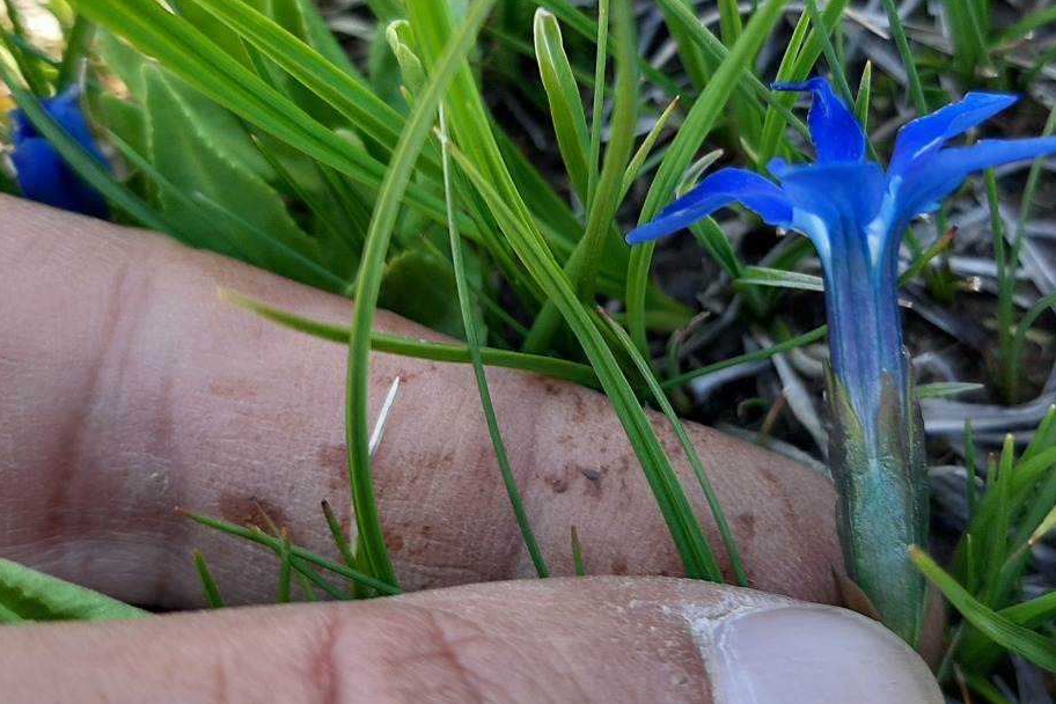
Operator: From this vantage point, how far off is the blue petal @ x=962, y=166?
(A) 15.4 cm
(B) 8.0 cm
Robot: (B) 8.0 cm
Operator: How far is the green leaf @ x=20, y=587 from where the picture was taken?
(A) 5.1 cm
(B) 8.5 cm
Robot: (B) 8.5 cm
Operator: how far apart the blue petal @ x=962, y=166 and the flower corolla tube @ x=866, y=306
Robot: 1.2 cm.
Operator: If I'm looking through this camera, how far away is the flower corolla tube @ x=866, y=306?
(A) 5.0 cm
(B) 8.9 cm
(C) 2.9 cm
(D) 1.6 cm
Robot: (B) 8.9 cm
